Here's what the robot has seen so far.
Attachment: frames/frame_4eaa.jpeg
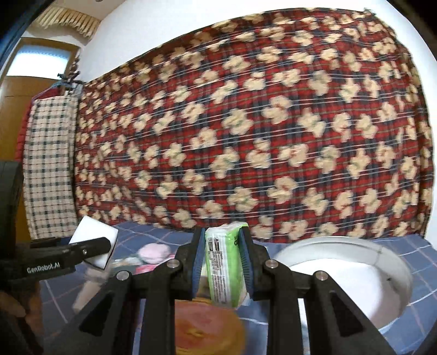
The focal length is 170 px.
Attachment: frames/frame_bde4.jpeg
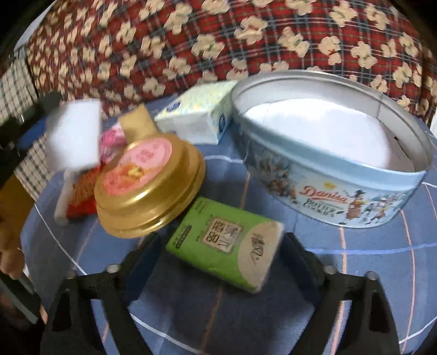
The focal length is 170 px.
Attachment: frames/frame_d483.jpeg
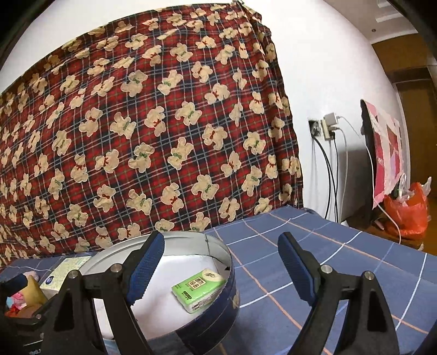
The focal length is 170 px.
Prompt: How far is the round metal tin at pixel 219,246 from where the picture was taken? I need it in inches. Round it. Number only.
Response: 11

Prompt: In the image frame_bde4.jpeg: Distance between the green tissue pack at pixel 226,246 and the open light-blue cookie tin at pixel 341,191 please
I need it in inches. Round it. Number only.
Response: 3

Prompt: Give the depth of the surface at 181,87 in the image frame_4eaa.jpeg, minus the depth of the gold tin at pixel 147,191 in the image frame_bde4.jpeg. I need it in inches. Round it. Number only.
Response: 14

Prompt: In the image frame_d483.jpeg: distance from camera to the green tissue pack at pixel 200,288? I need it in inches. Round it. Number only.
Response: 8

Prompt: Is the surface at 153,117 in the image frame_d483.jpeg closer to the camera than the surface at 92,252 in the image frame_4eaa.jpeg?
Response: no

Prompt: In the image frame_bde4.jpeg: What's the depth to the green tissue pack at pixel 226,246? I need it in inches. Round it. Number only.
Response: 4

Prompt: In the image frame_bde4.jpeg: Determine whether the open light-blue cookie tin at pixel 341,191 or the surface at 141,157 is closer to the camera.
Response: open light-blue cookie tin at pixel 341,191

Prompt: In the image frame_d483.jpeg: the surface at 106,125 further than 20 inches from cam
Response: no

